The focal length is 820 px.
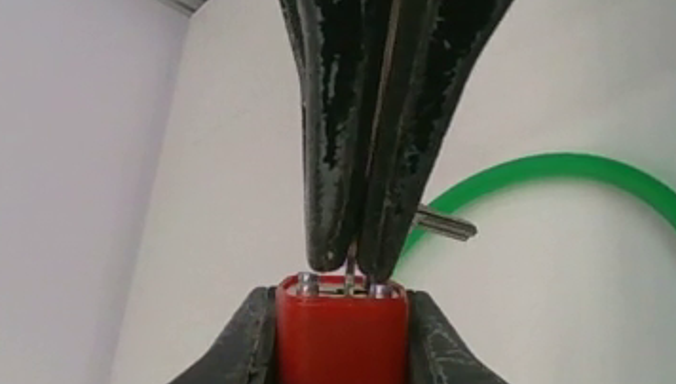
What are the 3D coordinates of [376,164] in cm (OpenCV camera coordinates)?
(0.5, -0.3, 10.3)

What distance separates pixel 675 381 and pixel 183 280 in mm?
514

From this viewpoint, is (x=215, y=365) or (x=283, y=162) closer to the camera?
(x=215, y=365)

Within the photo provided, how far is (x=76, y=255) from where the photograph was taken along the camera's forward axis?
2.784ft

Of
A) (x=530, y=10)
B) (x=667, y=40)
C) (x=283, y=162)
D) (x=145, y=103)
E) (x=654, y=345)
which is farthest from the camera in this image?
(x=145, y=103)

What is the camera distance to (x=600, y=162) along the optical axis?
0.395 m

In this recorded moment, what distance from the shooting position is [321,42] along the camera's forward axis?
0.090 meters

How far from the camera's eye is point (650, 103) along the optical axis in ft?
1.298

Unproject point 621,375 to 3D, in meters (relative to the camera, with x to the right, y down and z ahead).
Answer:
(0.125, 0.080, 0.353)

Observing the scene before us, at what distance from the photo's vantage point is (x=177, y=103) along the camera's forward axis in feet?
3.106

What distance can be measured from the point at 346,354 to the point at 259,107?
2.181 feet

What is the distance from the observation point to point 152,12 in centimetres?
100.4

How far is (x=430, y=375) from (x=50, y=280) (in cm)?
78.7

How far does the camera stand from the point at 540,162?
0.430 m

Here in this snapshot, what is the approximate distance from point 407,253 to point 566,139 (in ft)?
0.403

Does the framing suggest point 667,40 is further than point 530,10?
No

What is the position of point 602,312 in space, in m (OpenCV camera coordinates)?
(0.122, 0.056, 0.372)

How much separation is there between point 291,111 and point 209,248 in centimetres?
14.6

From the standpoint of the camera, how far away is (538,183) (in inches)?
17.10

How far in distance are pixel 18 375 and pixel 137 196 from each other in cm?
23.2

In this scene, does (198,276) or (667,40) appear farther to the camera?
(198,276)

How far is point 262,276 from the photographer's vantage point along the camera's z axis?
2.105ft

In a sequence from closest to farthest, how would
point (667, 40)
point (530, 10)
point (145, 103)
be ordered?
1. point (667, 40)
2. point (530, 10)
3. point (145, 103)
